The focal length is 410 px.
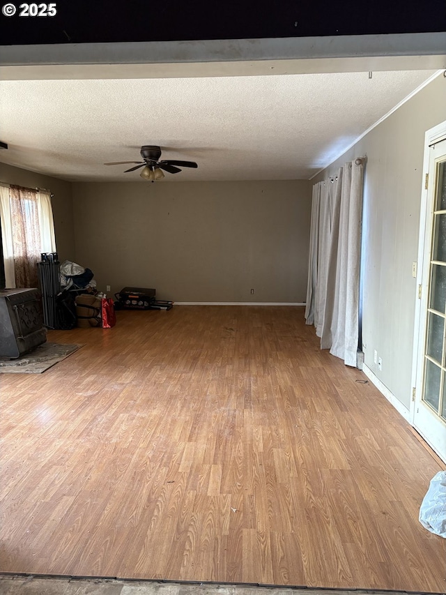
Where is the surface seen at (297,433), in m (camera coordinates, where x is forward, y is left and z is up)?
(2.97, -0.54, -0.99)

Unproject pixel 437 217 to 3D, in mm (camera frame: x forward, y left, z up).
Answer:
(2689, -1415, 529)

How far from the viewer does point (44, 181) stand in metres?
7.08

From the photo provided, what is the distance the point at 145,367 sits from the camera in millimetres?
4500

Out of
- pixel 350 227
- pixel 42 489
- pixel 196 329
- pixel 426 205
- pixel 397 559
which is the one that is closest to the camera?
pixel 397 559

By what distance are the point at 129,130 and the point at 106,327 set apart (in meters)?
3.33

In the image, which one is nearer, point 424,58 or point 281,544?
point 424,58

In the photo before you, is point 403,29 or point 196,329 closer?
point 403,29

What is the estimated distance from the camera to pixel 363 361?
14.1 ft

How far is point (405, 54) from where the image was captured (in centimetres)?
115

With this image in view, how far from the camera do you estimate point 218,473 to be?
8.10ft

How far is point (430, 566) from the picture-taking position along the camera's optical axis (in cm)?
175

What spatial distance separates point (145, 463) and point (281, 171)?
5.46m

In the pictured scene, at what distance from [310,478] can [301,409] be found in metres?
0.97

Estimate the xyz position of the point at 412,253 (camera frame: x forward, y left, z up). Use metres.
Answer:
(3.04, -1.41, 0.33)

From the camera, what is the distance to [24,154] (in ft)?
17.5

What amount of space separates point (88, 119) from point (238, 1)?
2956 millimetres

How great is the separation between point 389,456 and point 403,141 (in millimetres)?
2364

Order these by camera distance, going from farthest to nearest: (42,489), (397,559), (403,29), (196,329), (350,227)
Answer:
(196,329), (350,227), (42,489), (397,559), (403,29)

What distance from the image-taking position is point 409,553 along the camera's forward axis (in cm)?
182

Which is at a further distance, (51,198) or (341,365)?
(51,198)

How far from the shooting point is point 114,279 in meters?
8.45

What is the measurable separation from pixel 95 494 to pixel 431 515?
175cm
